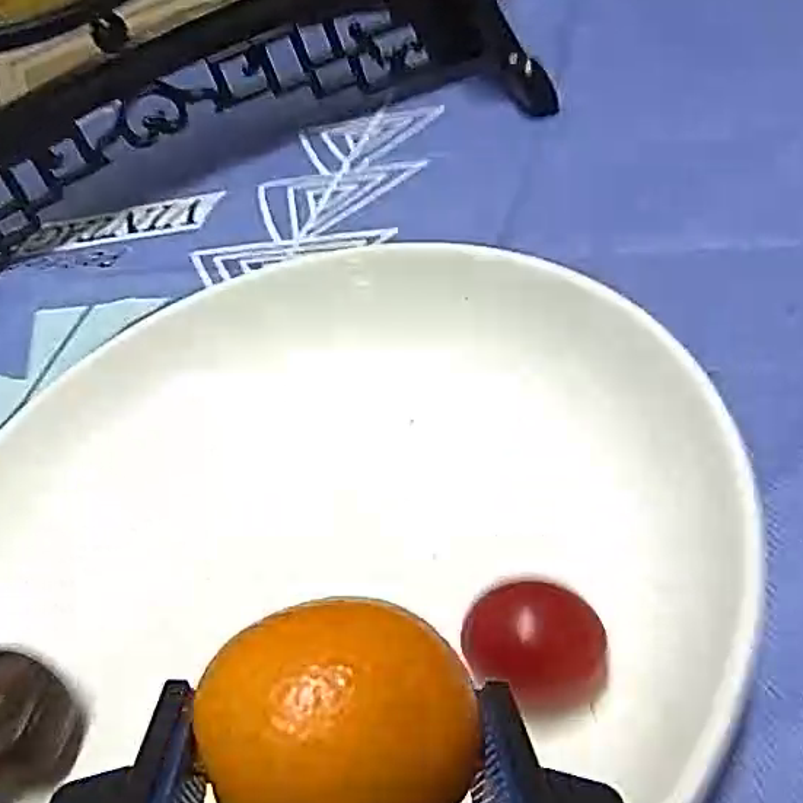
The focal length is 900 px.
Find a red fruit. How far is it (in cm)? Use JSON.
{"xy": [532, 634], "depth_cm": 18.3}
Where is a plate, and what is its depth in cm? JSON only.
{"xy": [418, 424], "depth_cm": 27.5}
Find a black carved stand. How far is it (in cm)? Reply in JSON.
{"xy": [378, 16], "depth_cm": 44.6}
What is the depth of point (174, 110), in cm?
45.9
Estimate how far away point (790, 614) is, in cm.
19.8
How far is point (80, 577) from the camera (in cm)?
28.6
